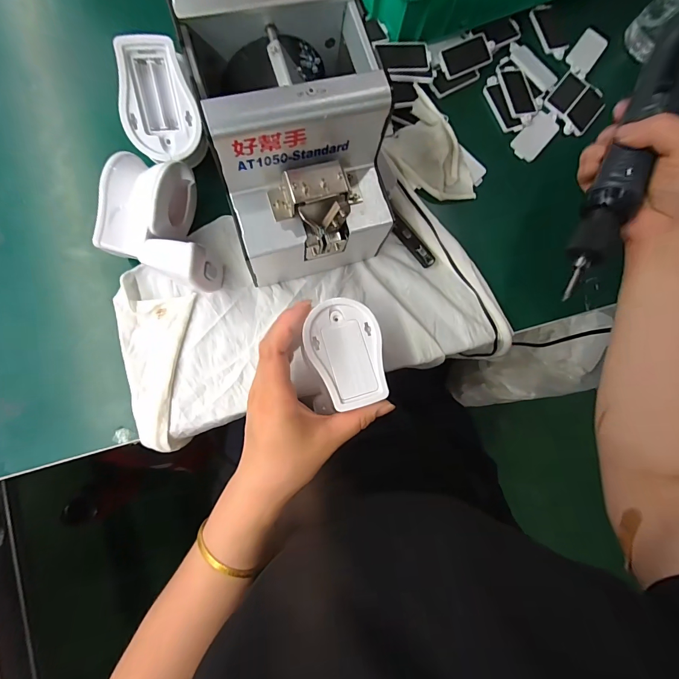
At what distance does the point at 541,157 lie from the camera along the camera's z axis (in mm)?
411

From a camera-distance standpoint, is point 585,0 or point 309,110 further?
point 585,0

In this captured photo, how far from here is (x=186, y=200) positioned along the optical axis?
32.6 centimetres

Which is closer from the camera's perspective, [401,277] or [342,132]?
[342,132]

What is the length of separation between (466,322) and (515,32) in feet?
1.18

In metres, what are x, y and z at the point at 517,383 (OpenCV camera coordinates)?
(0.425, 0.105, 0.852)

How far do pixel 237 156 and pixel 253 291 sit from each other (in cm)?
13.4

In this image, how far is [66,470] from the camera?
0.73 metres

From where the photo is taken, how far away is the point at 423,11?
363 millimetres

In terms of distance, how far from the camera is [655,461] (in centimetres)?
28.8

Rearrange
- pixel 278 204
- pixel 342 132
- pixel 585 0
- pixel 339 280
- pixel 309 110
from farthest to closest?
pixel 585 0
pixel 339 280
pixel 278 204
pixel 342 132
pixel 309 110

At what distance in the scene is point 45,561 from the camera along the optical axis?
0.70 meters

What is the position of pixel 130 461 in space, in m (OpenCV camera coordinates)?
(-0.467, 0.272, 0.797)

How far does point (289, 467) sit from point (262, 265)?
0.19 m

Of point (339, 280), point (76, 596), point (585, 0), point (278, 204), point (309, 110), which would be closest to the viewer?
point (309, 110)

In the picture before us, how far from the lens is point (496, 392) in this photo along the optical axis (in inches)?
35.66

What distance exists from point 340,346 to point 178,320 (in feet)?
0.53

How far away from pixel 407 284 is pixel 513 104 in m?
0.25

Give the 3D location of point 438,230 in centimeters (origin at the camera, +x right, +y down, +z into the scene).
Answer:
(10.3, -11.4, 37.2)

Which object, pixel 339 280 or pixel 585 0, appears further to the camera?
pixel 585 0

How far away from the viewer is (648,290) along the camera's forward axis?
295 millimetres

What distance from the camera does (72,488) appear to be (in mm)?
731

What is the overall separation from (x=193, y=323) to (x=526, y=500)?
1.18 m
